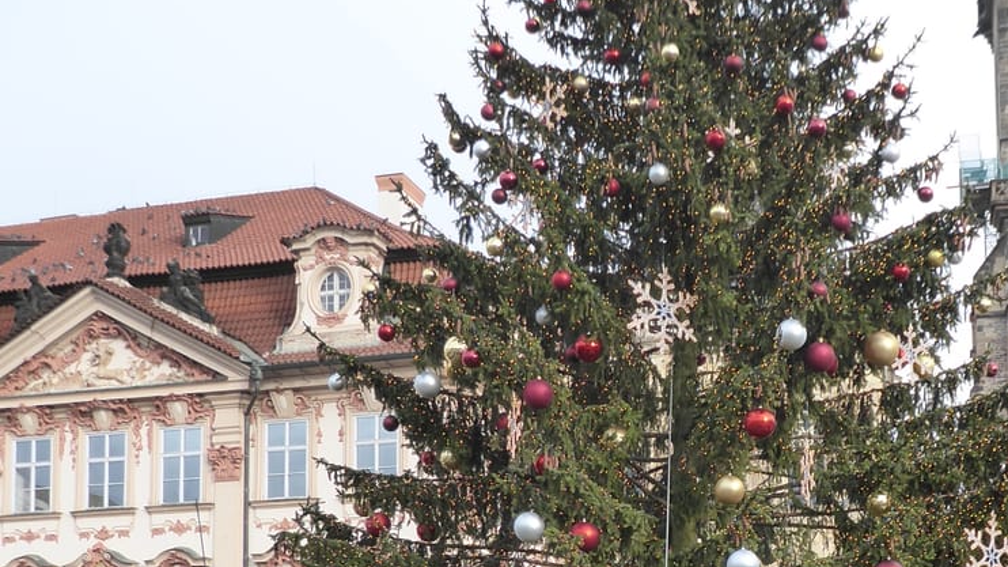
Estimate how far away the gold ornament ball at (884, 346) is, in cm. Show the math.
Opposite edges: (863, 348), (901, 348)
Real size ≈ 22.9 cm
Size in pixels = 901 - 863 = 38 px
Focal length ≈ 1830 px
Depth = focal length * real size / size in pixels = 1830 * 22.9 / 38 = 1102.8 cm
